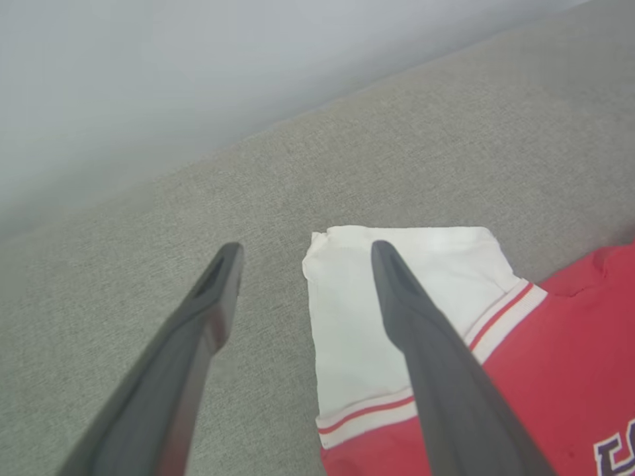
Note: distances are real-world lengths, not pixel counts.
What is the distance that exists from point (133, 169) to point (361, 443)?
406mm

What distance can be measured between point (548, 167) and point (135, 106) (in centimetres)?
41.0

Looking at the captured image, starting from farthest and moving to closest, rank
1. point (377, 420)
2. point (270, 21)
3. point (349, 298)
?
point (270, 21) → point (349, 298) → point (377, 420)

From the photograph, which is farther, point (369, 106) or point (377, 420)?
point (369, 106)

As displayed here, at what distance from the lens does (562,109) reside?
28.9cm

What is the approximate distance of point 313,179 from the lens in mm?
273

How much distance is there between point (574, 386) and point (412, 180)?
18.0 cm

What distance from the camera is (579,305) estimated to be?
0.724 ft

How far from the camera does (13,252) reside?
0.271m

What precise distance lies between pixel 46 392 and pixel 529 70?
0.498 metres

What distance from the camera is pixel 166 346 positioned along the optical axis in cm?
7.0

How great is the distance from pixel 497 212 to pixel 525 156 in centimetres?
6.6

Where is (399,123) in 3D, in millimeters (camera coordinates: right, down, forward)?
(76, -106, 294)

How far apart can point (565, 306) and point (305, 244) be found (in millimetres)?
190

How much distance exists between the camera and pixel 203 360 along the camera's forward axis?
0.246ft

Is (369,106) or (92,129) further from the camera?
(92,129)

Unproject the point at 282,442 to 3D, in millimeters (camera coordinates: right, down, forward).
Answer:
(-22, 126, 201)

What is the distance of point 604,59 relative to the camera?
317 mm

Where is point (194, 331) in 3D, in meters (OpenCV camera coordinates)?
(-0.028, 0.021, 0.074)

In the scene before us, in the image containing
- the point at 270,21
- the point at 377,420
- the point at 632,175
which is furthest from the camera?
the point at 270,21

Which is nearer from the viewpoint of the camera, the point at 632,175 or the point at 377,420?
the point at 377,420

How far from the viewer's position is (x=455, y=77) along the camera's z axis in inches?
12.43

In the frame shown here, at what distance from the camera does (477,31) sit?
478 millimetres
